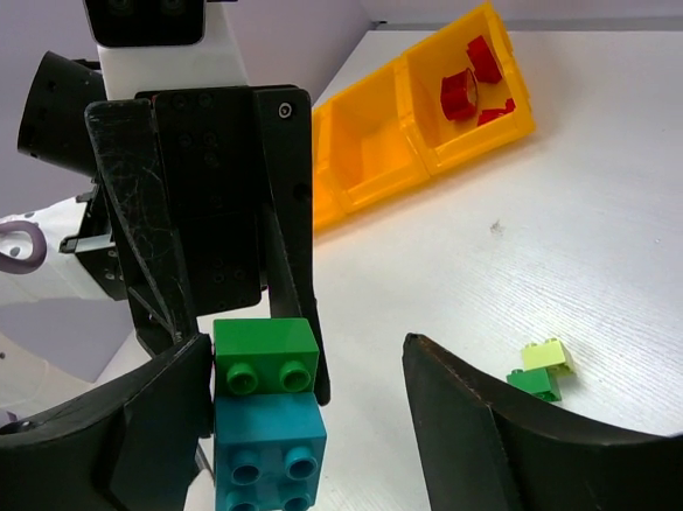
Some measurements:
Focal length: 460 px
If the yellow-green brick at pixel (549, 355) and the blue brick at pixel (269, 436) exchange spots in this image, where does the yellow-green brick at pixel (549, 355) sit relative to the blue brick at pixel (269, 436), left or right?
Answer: left
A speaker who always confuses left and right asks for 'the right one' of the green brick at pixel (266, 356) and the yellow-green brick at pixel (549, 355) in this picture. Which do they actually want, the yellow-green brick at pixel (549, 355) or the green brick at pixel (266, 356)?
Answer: the green brick
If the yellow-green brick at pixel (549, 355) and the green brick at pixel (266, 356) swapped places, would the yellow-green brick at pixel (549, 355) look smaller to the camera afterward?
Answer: no
